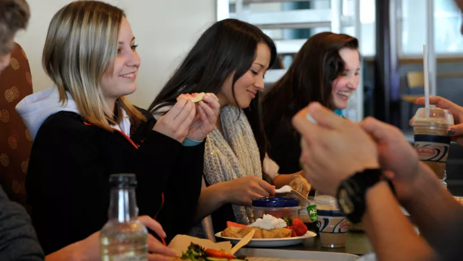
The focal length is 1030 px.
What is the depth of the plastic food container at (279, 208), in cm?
225.2
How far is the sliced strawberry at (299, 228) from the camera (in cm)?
219.4
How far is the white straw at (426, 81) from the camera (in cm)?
221.2
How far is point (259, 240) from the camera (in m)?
2.150
